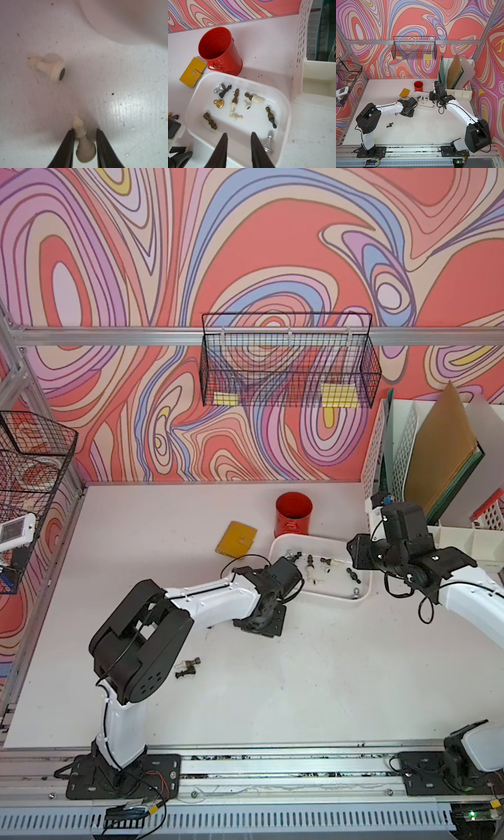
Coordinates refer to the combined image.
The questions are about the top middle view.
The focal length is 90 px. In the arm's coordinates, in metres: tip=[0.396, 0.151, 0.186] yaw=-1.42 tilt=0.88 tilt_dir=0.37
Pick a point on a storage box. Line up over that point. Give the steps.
Storage box: pixel (255, 123)
Where the gripper would land: (256, 129)
Offset right in the image ≈ -0.003 m
Offset up in the image ≈ 0.014 m
Image right, in the arm's axes = (cos(yaw), sin(yaw)) = (cos(-1.42), sin(-1.42)) = (0.150, -0.989)
Image up, in the arm's axes = (-sin(yaw), cos(yaw)) = (0.989, 0.150)
Move = offset right × image right + offset up × image up = -0.003 × (0.150, -0.989) + 0.014 × (0.989, 0.150) = (0.013, 0.005) m
Goal = tip + move = (0.396, 0.151) + (0.013, 0.005) = (0.409, 0.156) m
Distance to move = √(0.013² + 0.005²) = 0.014 m
Lined up to begin with (within 0.02 m)? 0.014 < 0.02, so yes
